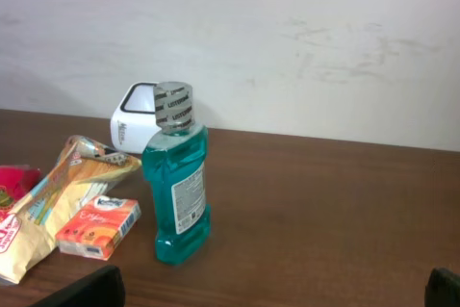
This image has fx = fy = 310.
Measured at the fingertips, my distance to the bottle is 193 mm.
